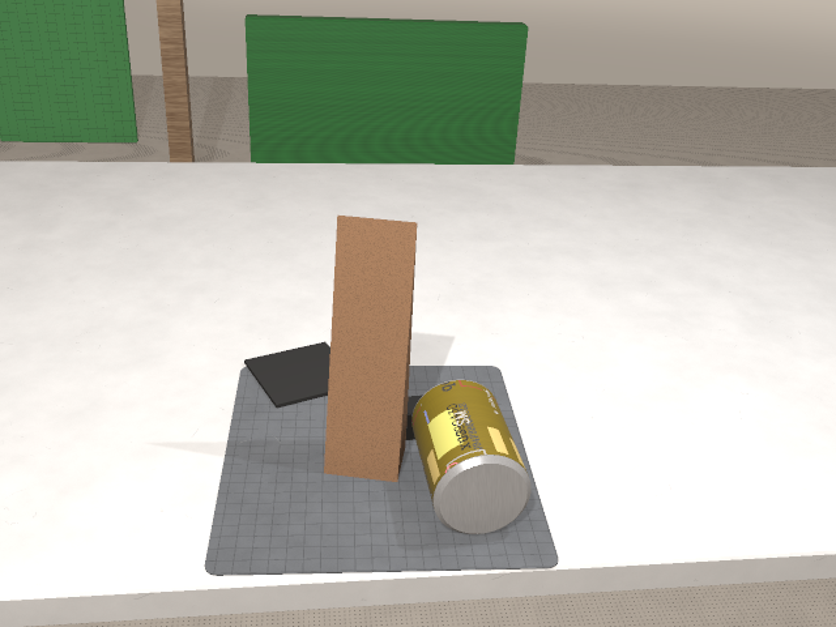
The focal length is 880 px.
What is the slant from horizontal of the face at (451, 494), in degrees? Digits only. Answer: 90
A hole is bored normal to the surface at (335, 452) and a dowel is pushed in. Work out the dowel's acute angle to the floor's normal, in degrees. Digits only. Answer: 77
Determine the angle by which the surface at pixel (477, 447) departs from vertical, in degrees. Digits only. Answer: 83
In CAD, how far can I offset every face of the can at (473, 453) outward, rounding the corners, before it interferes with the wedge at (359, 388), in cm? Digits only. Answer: 0.5
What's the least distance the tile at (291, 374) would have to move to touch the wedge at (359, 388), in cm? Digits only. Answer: 6.6
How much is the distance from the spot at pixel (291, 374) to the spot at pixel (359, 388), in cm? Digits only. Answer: 16.5
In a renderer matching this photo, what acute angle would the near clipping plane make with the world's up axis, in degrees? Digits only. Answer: 28
